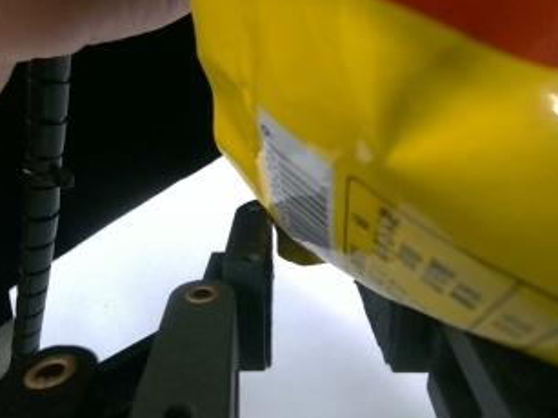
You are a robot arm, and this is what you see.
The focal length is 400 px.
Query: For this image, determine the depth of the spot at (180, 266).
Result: 315 millimetres
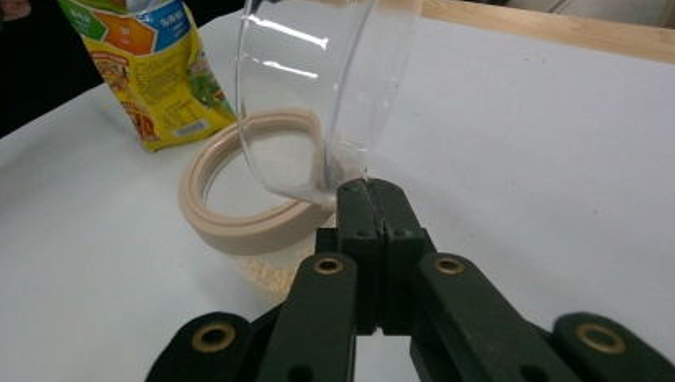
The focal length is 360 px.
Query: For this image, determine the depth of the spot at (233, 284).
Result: 233 millimetres
